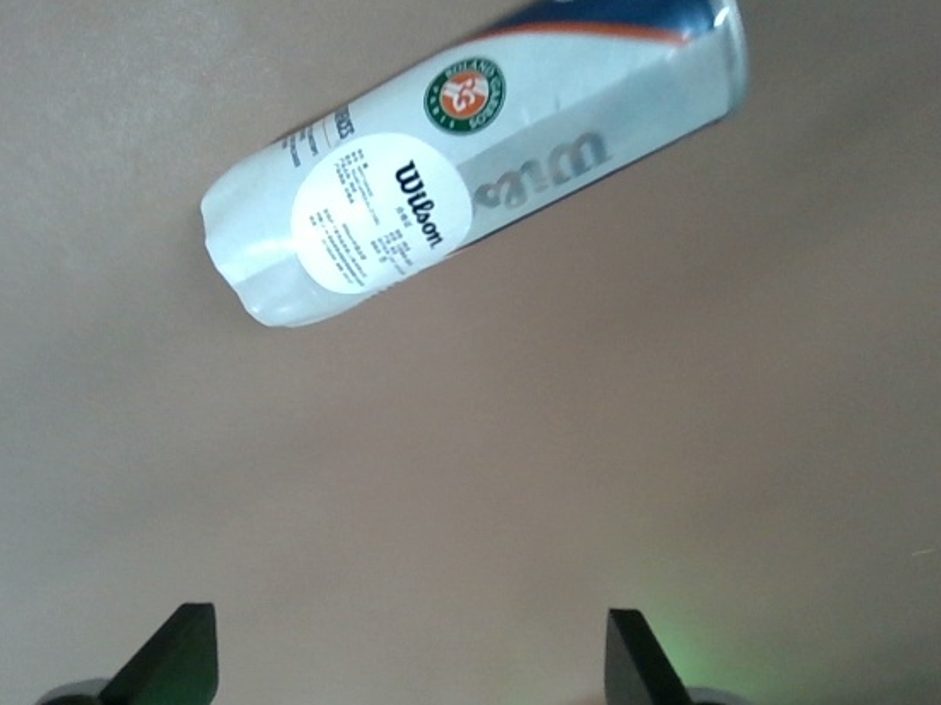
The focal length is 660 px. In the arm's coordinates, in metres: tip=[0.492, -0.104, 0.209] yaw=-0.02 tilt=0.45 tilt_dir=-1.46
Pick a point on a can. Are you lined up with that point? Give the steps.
Can: at (607, 69)
Going straight down, the gripper lands at: (407, 307)
Error right in the image ≈ 0.076 m
Error up in the image ≈ 0.119 m
Image right, in the arm's axes = (cos(yaw), sin(yaw)) = (cos(-0.02), sin(-0.02)) = (1.000, -0.020)
Image up, in the arm's axes = (-sin(yaw), cos(yaw)) = (0.020, 1.000)
Move = error right * image right + error up * image up = 0.076 * (1.000, -0.020) + 0.119 * (0.020, 1.000) = (0.078, 0.117) m
Target = tip + move = (0.492, -0.104) + (0.078, 0.117) = (0.570, 0.013) m
Length of the move = sqrt(0.078^2 + 0.117^2) = 0.141 m
Lined up (within 0.02 m)? 0.141 >= 0.02, so no
